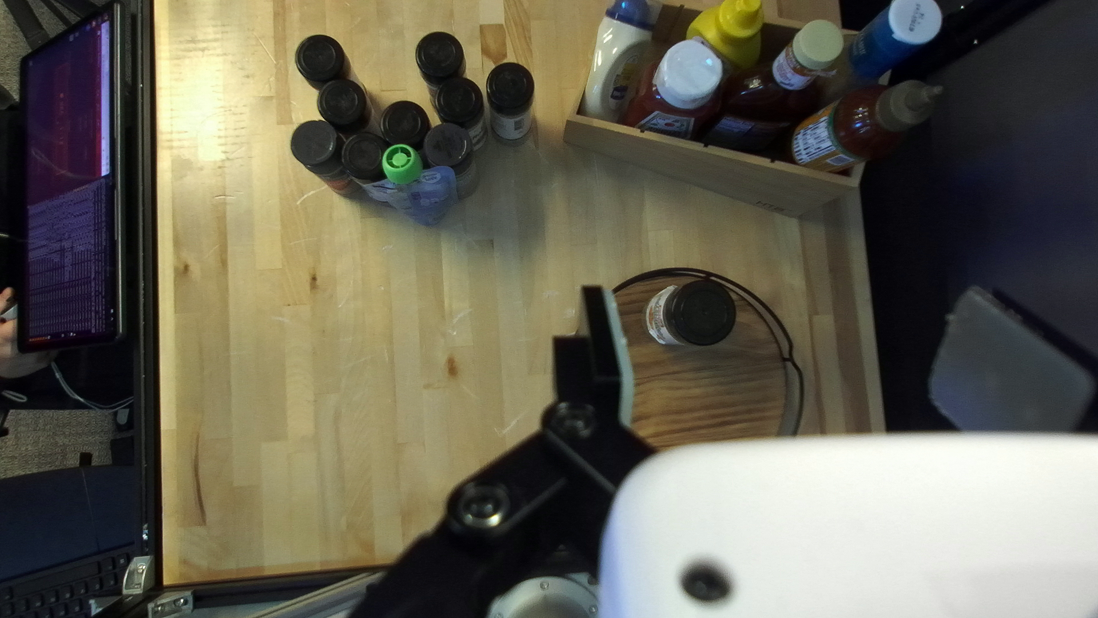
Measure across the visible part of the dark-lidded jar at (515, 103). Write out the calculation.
Physical size ≈ 3.9 cm
Edges: (489, 103), (532, 103)
Size in pixels = 532 - 489 = 43 px
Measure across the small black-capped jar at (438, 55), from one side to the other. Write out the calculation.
Physical size ≈ 4.6 cm
Edges: (429, 33), (449, 78)
Size in pixels = √((449 - 429)² + (78 - 33)²) = 49 px
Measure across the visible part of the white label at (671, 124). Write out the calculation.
Physical size ≈ 4.9 cm
Edges: (642, 120), (692, 128)
Size in pixels = √((692 - 642)² + (128 - 120)²) = 51 px
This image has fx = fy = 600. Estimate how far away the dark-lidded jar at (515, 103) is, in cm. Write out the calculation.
Depth = focal length × physical size / size in pixels = 600 × 3.9 / 43 = 54.4 cm
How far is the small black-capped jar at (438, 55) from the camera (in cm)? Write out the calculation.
Depth = focal length × physical size / size in pixels = 600 × 4.6 / 49 = 56.3 cm
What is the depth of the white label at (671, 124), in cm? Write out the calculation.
Depth = focal length × physical size / size in pixels = 600 × 4.9 / 51 = 57.6 cm
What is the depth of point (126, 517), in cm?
80.2
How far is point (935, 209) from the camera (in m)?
0.771
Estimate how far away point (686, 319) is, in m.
0.488
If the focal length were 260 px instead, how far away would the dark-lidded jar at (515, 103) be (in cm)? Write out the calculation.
Depth = focal length × physical size / size in pixels = 260 × 3.9 / 43 = 23.6 cm
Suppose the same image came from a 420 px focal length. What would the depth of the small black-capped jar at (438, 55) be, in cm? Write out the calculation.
Depth = focal length × physical size / size in pixels = 420 × 4.6 / 49 = 39.4 cm
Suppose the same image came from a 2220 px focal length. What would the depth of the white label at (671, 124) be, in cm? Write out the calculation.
Depth = focal length × physical size / size in pixels = 2220 × 4.9 / 51 = 213.3 cm
